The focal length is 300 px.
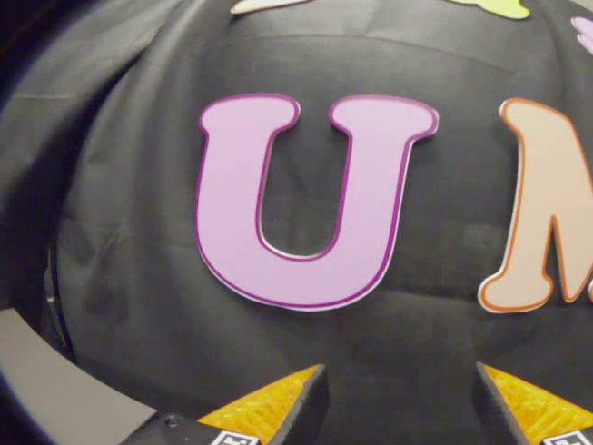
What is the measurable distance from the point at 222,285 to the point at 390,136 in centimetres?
30.1

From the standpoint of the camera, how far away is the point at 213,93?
41.6 centimetres

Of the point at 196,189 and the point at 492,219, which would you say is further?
the point at 196,189

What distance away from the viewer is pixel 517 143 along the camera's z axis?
0.292 metres

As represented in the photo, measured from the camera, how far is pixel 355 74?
356mm

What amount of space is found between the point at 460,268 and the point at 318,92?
318 millimetres

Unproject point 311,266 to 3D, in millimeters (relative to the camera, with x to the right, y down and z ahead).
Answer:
(17, 59, 351)

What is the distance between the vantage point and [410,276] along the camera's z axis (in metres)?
0.318

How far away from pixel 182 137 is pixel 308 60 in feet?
0.723

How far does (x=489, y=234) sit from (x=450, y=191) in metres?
0.077

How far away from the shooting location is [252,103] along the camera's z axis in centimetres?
38.7

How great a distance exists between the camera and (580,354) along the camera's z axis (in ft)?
0.802

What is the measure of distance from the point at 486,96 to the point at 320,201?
27.3cm

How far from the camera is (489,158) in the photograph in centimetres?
30.1

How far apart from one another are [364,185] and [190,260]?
264mm

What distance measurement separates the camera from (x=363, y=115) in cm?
33.7

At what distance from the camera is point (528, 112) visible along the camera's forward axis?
0.900ft

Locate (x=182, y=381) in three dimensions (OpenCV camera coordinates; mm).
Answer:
(-222, 280, 410)

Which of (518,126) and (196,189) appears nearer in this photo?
(518,126)

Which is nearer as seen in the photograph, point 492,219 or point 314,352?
point 492,219

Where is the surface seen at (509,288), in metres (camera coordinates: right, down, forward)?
(0.250, 0.089, 0.279)
